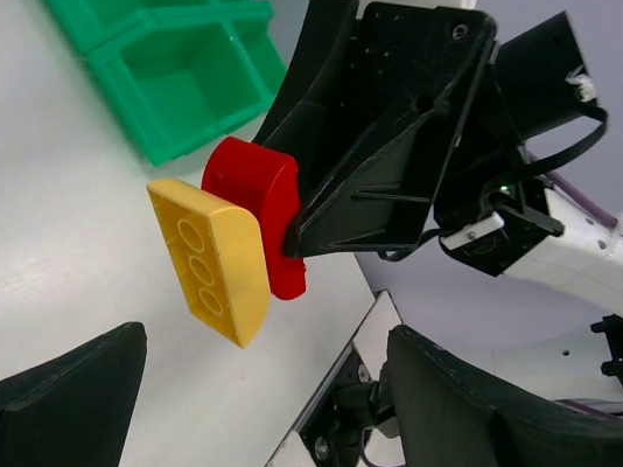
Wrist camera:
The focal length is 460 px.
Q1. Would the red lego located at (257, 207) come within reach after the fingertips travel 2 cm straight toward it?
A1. No.

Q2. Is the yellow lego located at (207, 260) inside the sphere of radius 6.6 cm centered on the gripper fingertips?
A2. Yes.

